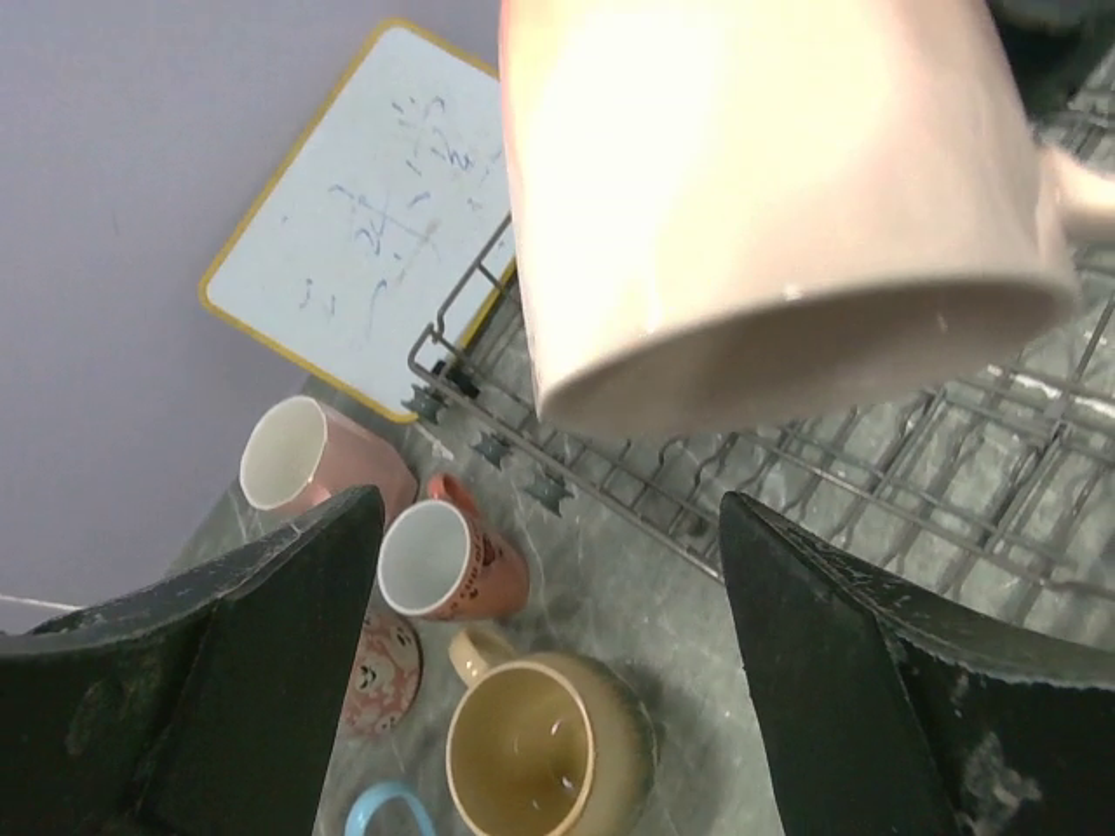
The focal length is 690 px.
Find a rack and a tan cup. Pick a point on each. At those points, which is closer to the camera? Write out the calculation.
Rack: pixel (969, 486), depth ≈ 35.7 cm
Tan cup: pixel (551, 756), depth ≈ 39.3 cm
Compare the depths: 35.7 < 39.3
Answer: rack
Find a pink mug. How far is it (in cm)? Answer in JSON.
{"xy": [291, 465], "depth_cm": 49.5}
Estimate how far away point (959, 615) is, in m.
0.087
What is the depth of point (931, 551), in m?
0.354
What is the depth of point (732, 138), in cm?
8.1
